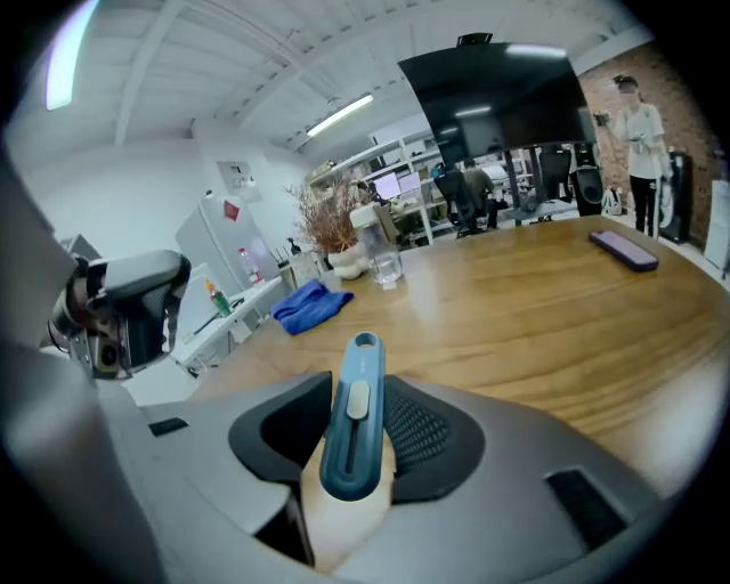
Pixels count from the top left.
Query: Tell me which of pixel <270, 374> and the utility knife at <351, 439> sits nearer to the lens.
Result: utility knife at <351, 439>
Query: Determine whether pixel <419, 232> is positioned at a distance of less than 480 centimeters from the camera. (yes/no)
Result: Yes.
Query: Which would the camera see as farther away: pixel <408, 301> or pixel <300, 177>?
Result: pixel <300, 177>
Query: What's the z-distance of pixel <423, 355> from the camera, in centimeters?
Result: 17.8
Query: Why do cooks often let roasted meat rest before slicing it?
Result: Resting helps the meat keep more of its juices when it is cut.
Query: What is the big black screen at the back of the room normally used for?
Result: It is normally used for displaying videos, presentations or other images.
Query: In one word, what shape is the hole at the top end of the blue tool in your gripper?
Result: Round
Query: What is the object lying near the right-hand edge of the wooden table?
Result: It is a smartphone.
